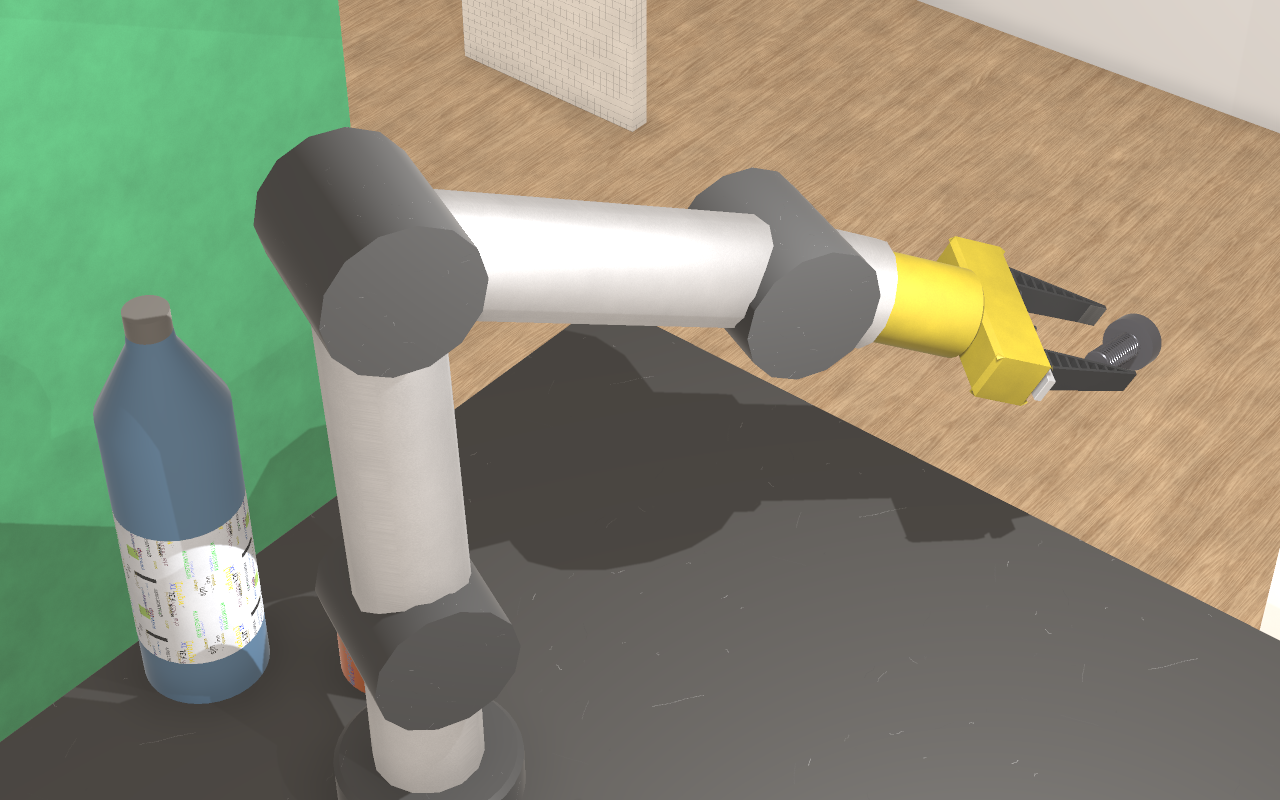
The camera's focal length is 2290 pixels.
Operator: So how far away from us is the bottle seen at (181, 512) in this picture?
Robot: 1.47 metres
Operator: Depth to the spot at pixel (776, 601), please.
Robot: 1.66 metres
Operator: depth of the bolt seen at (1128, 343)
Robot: 1.58 metres
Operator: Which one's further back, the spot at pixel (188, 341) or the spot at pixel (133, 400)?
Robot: the spot at pixel (188, 341)
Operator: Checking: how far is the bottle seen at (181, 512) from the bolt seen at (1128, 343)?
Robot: 0.65 metres
